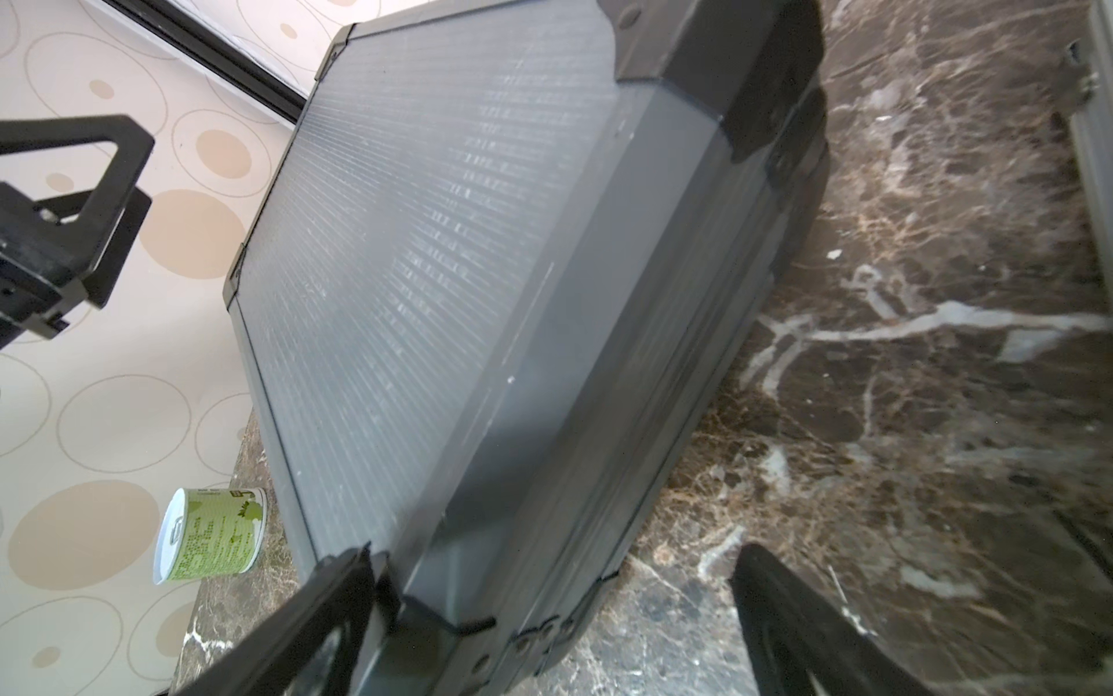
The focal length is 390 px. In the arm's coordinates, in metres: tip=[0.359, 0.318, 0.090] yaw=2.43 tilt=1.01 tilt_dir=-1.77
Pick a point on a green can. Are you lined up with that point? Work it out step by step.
Green can: pixel (214, 520)
Spot straight below the gripper: (677, 546)
Error right in the picture: about -0.416 m
Error up in the picture: about 0.000 m
Picture right, in the arm's axes = (cos(yaw), sin(yaw)) = (cos(2.43), sin(2.43)) = (-0.757, 0.653)
Picture up, in the arm's axes = (-sin(yaw), cos(yaw)) = (-0.653, -0.757)
Move = error right * picture right + error up * picture up = -0.416 * (-0.757, 0.653) + 0.000 * (-0.653, -0.757) = (0.315, -0.272) m
Target = tip + move = (0.359, 0.318) + (0.315, -0.272) = (0.674, 0.046) m
Length of the move = sqrt(0.315^2 + (-0.272)^2) = 0.416 m
Lined up (within 0.02 m)? 0.416 >= 0.02, so no
